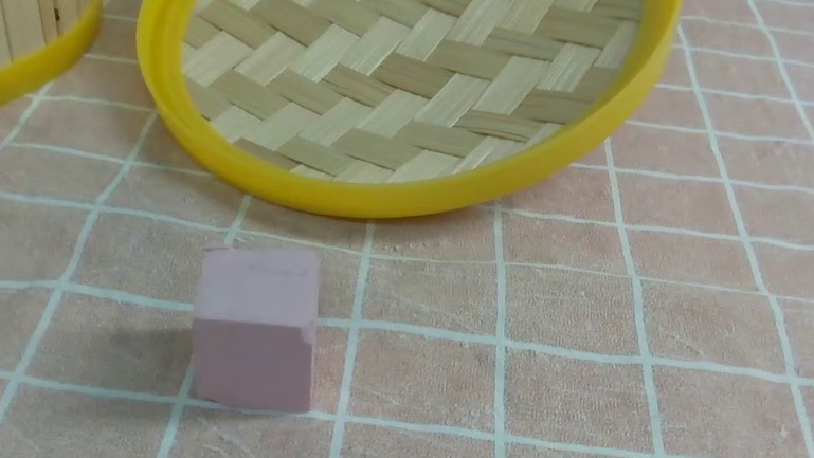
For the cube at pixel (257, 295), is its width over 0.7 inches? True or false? true
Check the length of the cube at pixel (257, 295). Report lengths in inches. 1.8
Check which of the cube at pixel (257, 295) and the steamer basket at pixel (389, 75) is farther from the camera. steamer basket
